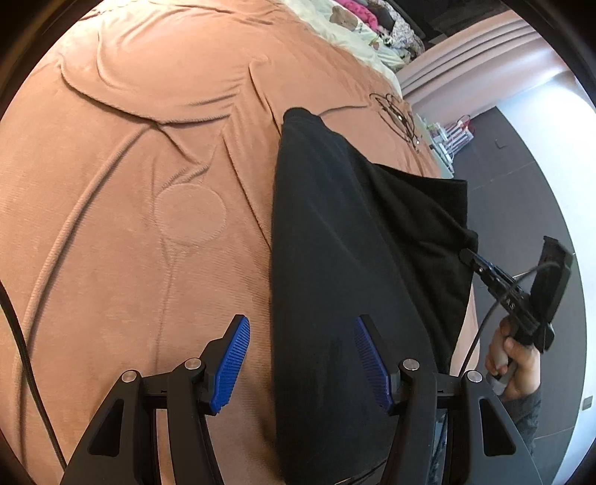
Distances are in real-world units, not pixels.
Can you estimate how far the spot at column 227, row 366 is from the spot at column 300, row 237? Tell me briefly. Approximately 113 millimeters.
hey which is further back, the spot at column 181, row 126 or the spot at column 413, row 94
Answer in a sentence. The spot at column 413, row 94 is the more distant one.
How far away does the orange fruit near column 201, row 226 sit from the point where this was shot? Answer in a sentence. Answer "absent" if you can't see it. absent
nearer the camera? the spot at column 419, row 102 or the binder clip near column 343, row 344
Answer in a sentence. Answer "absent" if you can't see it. absent
From this vantage point, how far off is the brown bedspread near column 111, row 224? Answer in a sentence. Answer "absent" if you can't see it. I'd say 112 millimeters.
